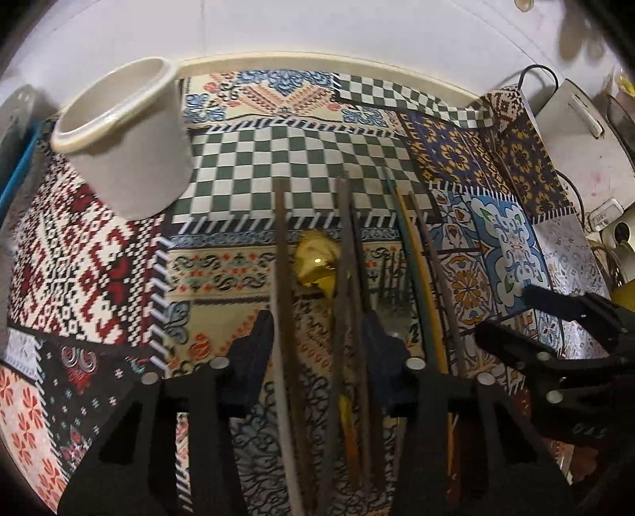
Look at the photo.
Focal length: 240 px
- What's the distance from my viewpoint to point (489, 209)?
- 21.3 centimeters
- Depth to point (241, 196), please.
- 16.8 centimeters
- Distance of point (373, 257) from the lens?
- 16.7 centimeters
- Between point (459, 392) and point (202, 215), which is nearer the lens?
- point (459, 392)
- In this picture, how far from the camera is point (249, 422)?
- 11.2 centimeters
